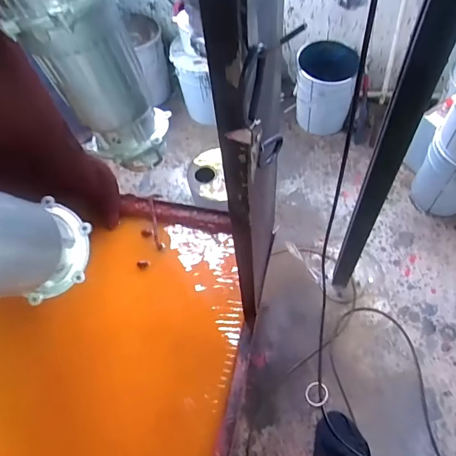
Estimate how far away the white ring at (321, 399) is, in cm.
152.7
